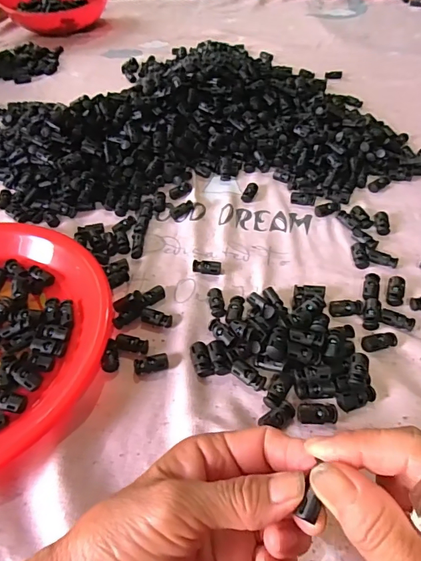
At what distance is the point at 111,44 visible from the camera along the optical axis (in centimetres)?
78.2

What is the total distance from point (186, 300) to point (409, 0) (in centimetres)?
91.8

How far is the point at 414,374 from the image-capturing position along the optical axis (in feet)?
1.104

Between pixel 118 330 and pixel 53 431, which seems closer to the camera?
pixel 53 431

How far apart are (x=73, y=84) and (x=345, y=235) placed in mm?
524

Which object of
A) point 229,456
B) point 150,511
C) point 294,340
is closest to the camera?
point 150,511

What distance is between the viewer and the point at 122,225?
17.60 inches

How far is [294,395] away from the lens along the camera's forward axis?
32.6 cm

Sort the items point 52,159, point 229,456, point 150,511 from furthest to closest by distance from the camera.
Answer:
point 52,159, point 229,456, point 150,511

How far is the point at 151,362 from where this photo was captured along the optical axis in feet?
1.102

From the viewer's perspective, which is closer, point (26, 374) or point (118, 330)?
point (26, 374)

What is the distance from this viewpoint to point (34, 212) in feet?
1.500

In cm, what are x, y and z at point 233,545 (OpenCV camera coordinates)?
(1.1, 13.4, 21.8)

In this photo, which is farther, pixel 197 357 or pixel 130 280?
pixel 130 280

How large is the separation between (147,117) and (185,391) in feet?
1.129

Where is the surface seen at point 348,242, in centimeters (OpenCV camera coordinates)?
(14.0, -3.9, 43.2)

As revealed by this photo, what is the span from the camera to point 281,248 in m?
0.427

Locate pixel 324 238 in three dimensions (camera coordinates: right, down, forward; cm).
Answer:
(11.9, -4.4, 44.0)

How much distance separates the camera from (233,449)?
0.751ft

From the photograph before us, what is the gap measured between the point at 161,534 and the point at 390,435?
0.107 m

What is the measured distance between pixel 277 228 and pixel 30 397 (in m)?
0.285

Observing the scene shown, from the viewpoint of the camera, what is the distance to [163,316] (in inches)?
14.47

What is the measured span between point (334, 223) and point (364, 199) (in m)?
0.055
